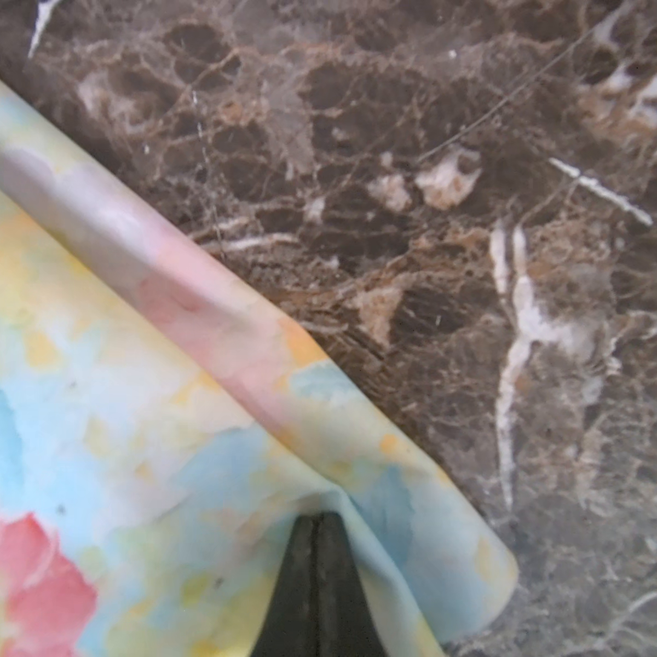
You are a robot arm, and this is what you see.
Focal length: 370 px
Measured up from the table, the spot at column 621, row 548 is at 0.0 cm.
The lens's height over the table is 9.7 cm.
